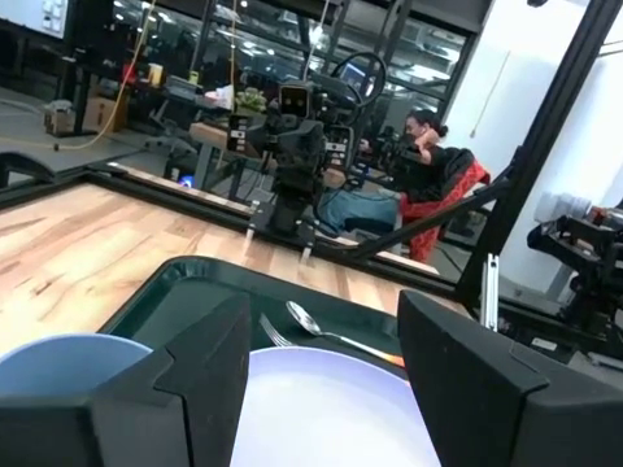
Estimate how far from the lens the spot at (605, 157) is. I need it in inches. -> The depth of the spot at (605, 157) is 157.5 inches.
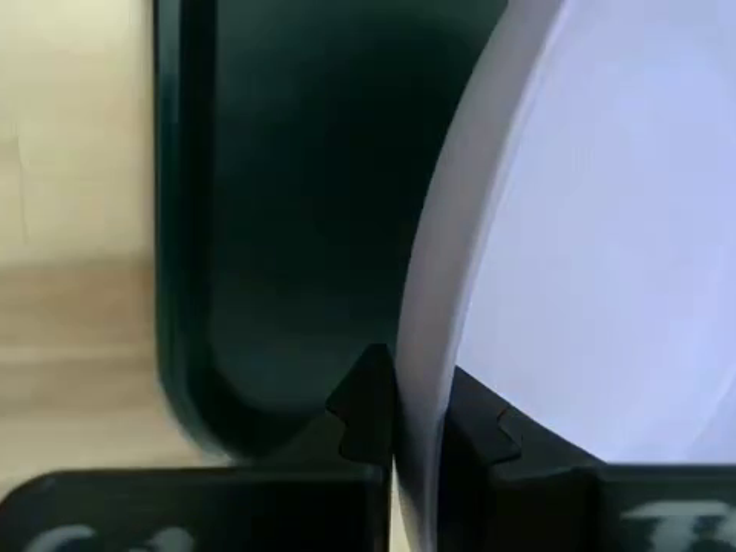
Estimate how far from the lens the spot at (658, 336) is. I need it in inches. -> The depth of the spot at (658, 336) is 6.6 inches.
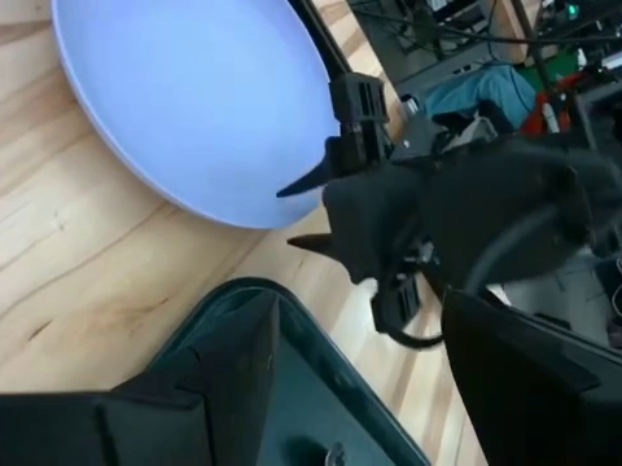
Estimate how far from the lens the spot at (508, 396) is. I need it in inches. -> The depth of the spot at (508, 396) is 3.0 inches.
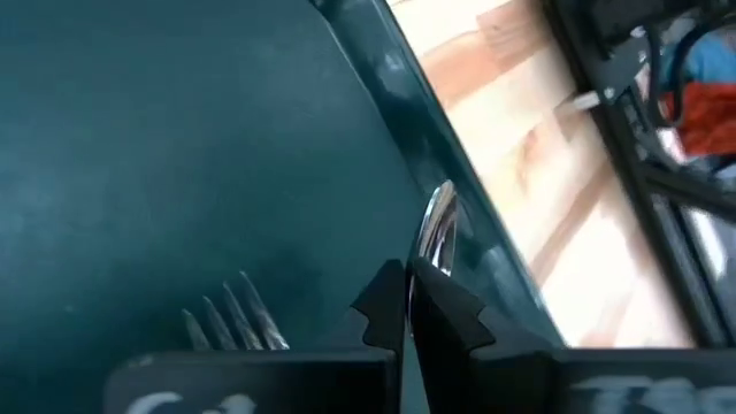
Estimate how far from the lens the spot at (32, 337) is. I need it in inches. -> The depth of the spot at (32, 337) is 3.9 inches.
